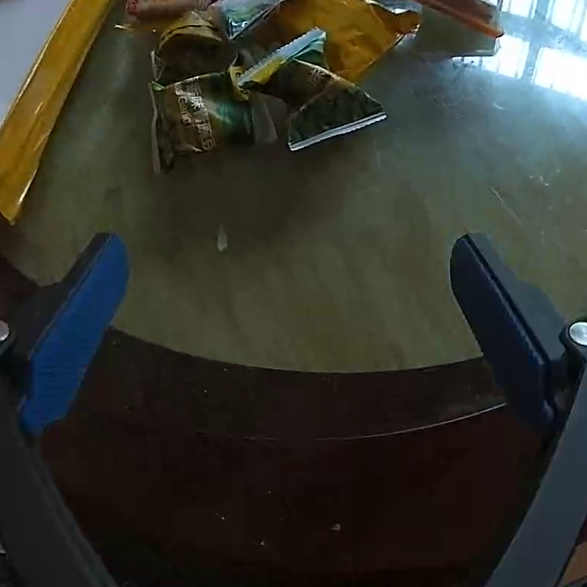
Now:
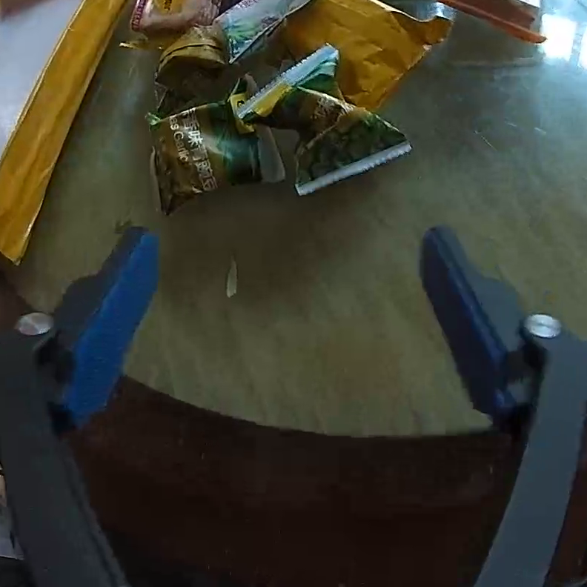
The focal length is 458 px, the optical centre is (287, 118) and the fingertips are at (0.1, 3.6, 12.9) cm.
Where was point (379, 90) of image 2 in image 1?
[358, 68]
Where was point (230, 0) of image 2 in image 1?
out of view
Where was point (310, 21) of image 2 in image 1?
[300, 9]
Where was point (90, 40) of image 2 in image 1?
[86, 21]
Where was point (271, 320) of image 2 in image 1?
[259, 270]
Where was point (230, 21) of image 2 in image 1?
[226, 7]
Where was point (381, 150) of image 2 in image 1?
[361, 118]
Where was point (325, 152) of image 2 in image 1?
[313, 116]
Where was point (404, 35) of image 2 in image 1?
[380, 24]
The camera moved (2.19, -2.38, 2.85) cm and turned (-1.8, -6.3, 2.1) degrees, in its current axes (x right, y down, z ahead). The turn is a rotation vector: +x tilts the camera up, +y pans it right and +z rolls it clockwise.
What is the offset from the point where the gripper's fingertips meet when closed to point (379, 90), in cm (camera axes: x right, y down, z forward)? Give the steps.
Match in image 1: (358, 68)
Lens distortion: small
Corrected for the turn = (358, 68) rotated by (1.8, 6.3, -2.1) degrees = (409, 48)
Shift in y = 48 - 90 = -42 px
Pixels from centre = 48 - 118 = -70 px
Depth = (focal length · move down - pixels from centre · move ahead) / shift = (458 · (-2.38) - (-70) · 2.85) / (-42) = (-1090.04 - (-199.5)) / (-42) = -890.54 / (-42) = 21.2 cm
Right of the camera = (x - centre x) · depth / focal length = (379 - 287) · 21.2 / 458 = 4.3 cm
Down from the camera = (y - centre y) · depth / focal length = (90 - 118) · 21.2 / 458 = -1.3 cm
From the fingertips = (right, down, depth) - fingertips = (4.3, -1.3, 21.2) - (0.1, 3.6, 12.9) = (4.2, -4.9, 8.3) cm
Between the fingers? no
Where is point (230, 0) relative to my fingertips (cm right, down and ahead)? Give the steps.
Match in image 1: out of view, so can't triangulate
Estimated depth ≈ 29.2 cm
Right of the camera ≈ -3.7 cm
Down from the camera ≈ -7.8 cm
From the fingertips = (right, down, depth) - fingertips = (-3.7, -7.8, 29.2) - (0.1, 3.6, 12.9) = (-3.8, -11.4, 16.3) cm
Between the fingers? no
